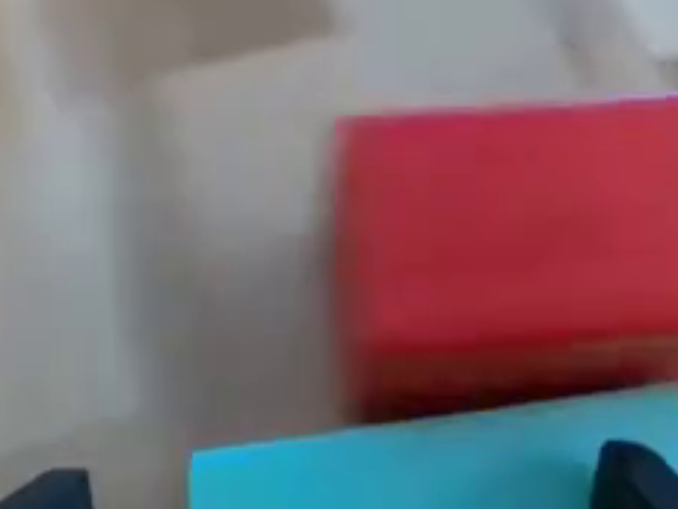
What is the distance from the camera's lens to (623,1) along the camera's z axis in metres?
0.14

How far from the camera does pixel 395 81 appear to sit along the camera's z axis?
135mm

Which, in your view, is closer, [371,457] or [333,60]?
[371,457]

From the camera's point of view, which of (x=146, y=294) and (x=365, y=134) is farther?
(x=146, y=294)

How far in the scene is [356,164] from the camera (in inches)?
3.85

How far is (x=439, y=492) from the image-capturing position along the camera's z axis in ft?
0.33

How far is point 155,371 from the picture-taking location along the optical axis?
0.389 ft

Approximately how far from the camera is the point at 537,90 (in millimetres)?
136

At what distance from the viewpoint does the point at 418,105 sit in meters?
0.13

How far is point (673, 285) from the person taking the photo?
95 mm

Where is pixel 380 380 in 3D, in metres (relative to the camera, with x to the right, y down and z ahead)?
(0.004, 0.013, 0.101)

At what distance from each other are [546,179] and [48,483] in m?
0.06

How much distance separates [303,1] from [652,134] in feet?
0.19

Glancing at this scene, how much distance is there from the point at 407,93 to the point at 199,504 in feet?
0.21

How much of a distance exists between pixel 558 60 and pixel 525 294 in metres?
0.06

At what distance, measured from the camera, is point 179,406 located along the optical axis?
0.12 meters

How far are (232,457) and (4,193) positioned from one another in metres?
0.05

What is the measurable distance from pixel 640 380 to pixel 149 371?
5.8 centimetres

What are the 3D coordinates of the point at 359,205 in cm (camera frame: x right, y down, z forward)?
(0.2, -0.5, 9.6)

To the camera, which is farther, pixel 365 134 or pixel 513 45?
pixel 513 45

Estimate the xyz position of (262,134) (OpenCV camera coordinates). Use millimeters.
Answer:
(-11, -16, 131)
